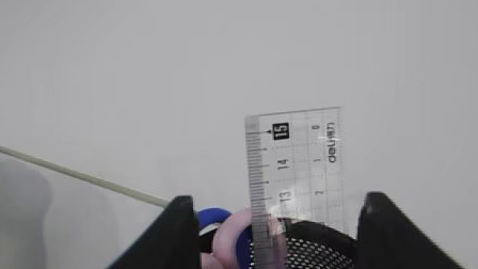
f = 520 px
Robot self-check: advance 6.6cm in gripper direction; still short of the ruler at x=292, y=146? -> nope
